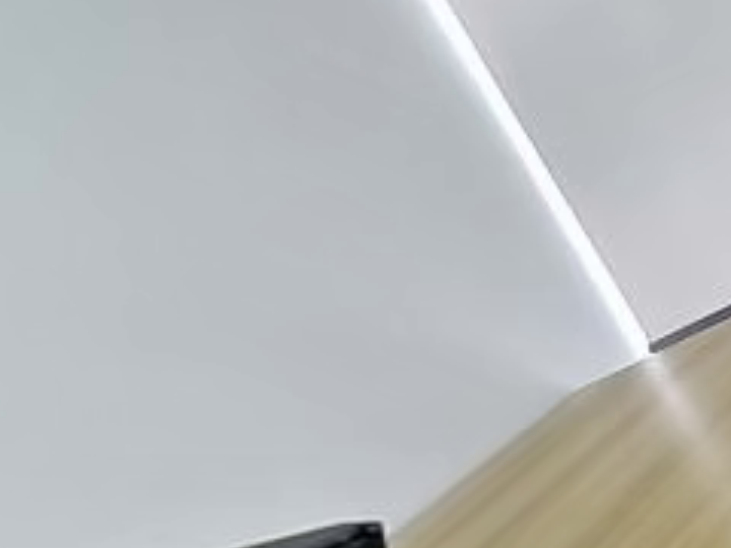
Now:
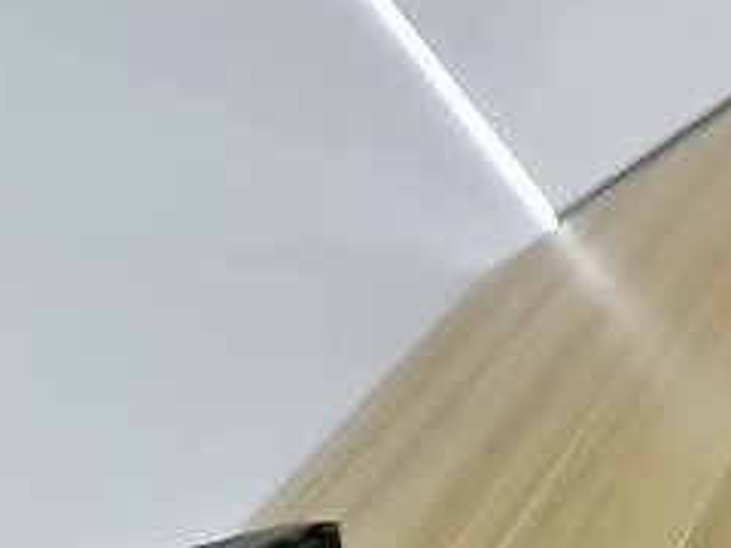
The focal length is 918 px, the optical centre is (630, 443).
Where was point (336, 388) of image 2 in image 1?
[415, 483]
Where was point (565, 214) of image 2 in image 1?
[659, 344]
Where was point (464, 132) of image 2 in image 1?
[576, 255]
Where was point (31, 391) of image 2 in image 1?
[133, 450]
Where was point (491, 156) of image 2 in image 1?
[598, 281]
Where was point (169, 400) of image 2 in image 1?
[257, 475]
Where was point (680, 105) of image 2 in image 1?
out of view
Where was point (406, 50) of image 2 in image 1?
[534, 175]
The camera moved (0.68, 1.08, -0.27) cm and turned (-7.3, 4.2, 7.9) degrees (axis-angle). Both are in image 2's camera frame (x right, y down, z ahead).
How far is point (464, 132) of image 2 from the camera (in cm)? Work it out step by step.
Match in image 1: (576, 255)
Lens distortion: small
Corrected for the turn = (576, 255) rotated by (7.3, -4.2, -7.9) degrees = (470, 142)
Parallax in y = 142 − 132 = 10 px
Pixels from centre = 142 − 443 = -301 px
Depth = (focal length × move down − pixels from centre × move ahead) / parallax = (918 × 1.08 − (-301) × (-0.27)) / 10 = (991.44 − 81.27) / 10 = 910.17 / 10 = 91.0 cm
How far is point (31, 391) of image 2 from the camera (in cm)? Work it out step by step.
Match in image 1: (133, 450)
Lens distortion: small
Corrected for the turn = (133, 450) rotated by (7.3, -4.2, -7.9) degrees = (39, 407)
Parallax in y = 407 − 391 = 16 px
Pixels from centre = 407 − 443 = -36 px
Depth = (focal length × move down − pixels from centre × move ahead) / parallax = (918 × 1.08 − (-36) × (-0.27)) / 16 = (991.44 − 9.72) / 16 = 981.72 / 16 = 61.4 cm
